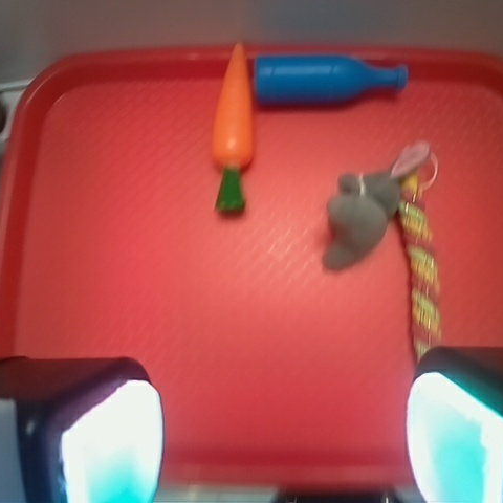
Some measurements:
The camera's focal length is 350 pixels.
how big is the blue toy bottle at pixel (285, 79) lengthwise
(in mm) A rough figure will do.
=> ~113 mm
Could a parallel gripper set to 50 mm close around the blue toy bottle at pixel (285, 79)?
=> Yes
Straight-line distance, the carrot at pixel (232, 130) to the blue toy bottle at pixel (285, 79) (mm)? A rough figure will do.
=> ~54 mm
